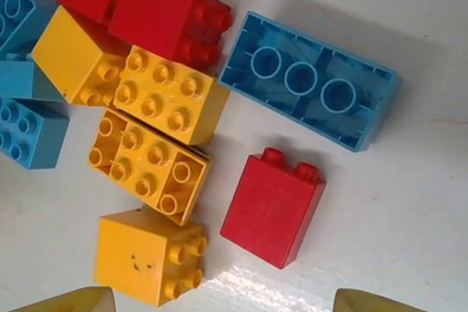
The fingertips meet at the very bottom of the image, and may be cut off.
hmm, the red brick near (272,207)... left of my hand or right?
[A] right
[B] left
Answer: A
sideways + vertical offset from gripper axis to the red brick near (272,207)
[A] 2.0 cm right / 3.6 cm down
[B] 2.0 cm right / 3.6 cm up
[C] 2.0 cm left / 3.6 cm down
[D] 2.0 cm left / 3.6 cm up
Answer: A
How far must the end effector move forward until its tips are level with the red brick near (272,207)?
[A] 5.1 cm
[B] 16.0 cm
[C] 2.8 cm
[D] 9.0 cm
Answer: D
